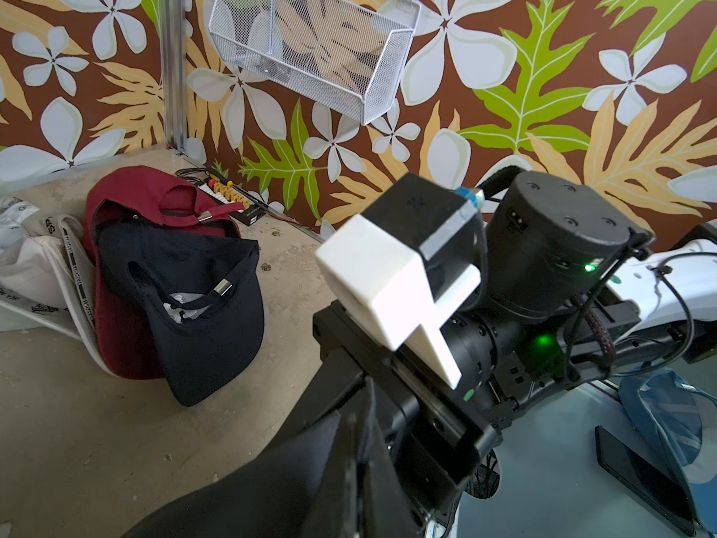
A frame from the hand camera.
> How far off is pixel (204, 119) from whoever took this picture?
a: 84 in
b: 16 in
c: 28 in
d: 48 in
c
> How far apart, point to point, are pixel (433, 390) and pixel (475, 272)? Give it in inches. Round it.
2 in
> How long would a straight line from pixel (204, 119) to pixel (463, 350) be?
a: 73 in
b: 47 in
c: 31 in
c
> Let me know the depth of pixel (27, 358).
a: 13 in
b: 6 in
a
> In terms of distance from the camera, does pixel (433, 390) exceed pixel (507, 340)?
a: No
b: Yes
a
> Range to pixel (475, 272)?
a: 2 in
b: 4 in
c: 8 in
b
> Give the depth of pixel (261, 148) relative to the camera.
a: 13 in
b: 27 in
b
